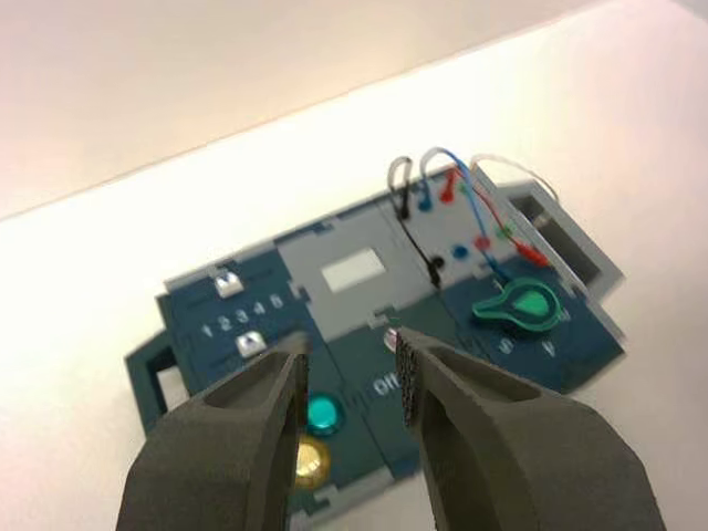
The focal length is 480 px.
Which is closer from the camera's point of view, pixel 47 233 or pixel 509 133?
pixel 47 233

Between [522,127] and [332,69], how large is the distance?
0.236 meters

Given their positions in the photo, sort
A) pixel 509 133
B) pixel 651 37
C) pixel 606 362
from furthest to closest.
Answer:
1. pixel 651 37
2. pixel 509 133
3. pixel 606 362

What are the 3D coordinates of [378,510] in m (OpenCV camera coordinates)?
(0.018, 0.178, 0.348)

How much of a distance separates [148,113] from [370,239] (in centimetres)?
28.6

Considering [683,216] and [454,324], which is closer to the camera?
[454,324]

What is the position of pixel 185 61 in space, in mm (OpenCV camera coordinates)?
(-174, -211, 481)

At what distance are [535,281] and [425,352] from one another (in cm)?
31.5

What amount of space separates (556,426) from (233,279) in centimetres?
33.8

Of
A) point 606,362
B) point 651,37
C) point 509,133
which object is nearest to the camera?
point 606,362

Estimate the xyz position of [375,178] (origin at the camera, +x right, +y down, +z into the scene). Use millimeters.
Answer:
(23, -96, 533)

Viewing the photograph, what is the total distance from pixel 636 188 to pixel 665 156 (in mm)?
68

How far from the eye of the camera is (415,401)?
12.7cm

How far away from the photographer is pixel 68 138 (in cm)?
48.1

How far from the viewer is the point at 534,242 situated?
42.3cm

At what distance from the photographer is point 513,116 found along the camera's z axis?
589mm

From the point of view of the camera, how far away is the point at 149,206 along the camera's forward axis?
507 mm

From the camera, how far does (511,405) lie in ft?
0.285

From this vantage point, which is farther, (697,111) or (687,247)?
(697,111)

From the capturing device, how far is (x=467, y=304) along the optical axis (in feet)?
1.285

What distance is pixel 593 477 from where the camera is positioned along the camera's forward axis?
0.237 feet

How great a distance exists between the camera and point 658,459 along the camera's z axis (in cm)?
37.4

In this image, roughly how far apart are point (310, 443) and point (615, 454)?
0.927 ft
